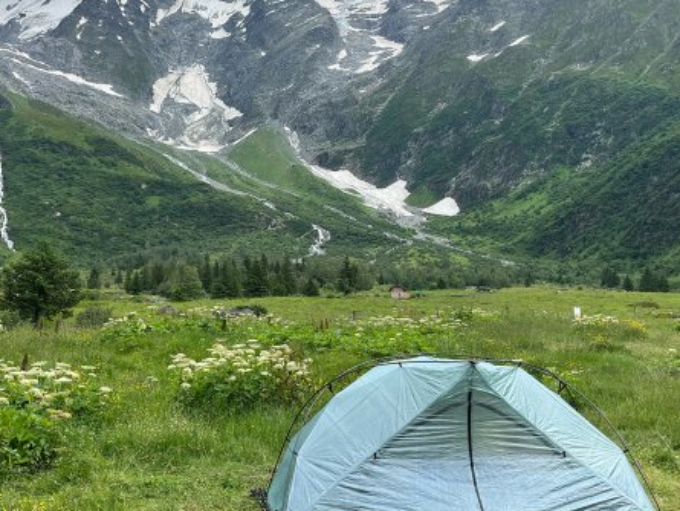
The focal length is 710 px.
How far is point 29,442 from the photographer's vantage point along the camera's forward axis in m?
11.2

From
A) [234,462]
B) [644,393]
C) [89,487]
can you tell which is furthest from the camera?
[644,393]

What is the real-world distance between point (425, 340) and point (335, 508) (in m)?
16.0

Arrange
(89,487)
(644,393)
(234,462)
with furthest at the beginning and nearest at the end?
(644,393)
(234,462)
(89,487)

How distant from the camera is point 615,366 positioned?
2288cm

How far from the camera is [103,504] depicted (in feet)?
32.9

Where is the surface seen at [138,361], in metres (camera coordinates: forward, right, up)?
(21.21, -6.09, -3.21)

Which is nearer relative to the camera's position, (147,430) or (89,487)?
(89,487)

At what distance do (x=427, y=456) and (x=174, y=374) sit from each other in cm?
895

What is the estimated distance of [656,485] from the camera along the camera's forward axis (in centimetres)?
1276

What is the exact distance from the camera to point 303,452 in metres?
11.5

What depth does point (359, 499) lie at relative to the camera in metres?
10.8

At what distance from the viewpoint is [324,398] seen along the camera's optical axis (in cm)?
1715

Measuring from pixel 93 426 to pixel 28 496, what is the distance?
3.76 meters

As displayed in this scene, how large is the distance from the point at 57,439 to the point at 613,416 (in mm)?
12248

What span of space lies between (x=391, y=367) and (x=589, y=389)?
8.71m

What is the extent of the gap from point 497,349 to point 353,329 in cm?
620

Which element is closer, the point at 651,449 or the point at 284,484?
the point at 284,484

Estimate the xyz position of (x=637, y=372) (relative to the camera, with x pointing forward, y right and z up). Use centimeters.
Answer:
(2168, 871, -343)

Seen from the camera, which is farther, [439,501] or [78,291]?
[78,291]

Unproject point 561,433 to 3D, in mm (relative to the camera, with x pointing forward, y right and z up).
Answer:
(11880, 3561, -2875)

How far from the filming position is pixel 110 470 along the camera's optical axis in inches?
457

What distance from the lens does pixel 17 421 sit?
1143 cm
